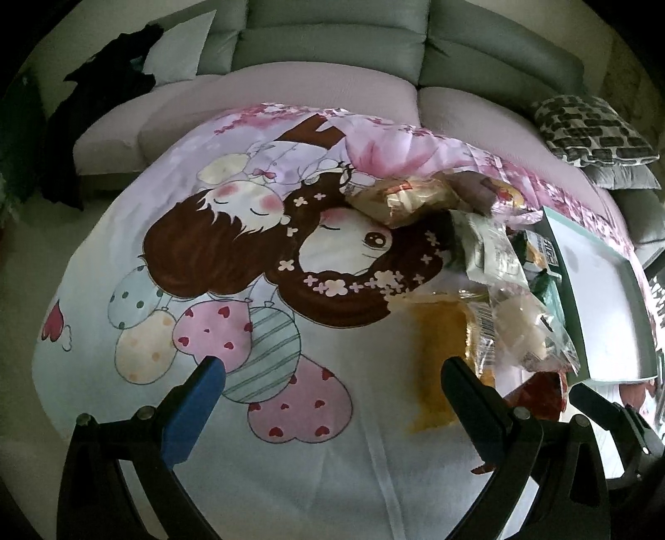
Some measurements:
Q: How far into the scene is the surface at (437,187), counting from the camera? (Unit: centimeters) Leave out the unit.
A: 21
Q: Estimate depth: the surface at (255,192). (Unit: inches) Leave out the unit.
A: 10
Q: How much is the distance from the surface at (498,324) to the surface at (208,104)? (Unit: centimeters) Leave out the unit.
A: 71
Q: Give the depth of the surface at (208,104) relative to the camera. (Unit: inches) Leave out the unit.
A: 18
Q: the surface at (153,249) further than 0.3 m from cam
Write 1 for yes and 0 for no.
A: 0
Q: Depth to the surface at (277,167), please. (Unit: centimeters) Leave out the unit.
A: 26
